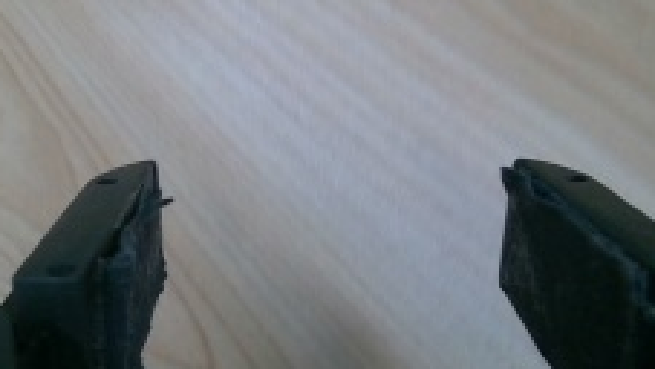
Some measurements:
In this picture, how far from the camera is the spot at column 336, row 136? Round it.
0.16 metres

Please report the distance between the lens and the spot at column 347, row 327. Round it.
0.14 metres

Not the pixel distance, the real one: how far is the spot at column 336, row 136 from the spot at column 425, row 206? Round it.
0.03 metres

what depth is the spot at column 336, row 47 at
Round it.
0.16 metres

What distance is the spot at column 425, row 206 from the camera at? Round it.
0.15 metres

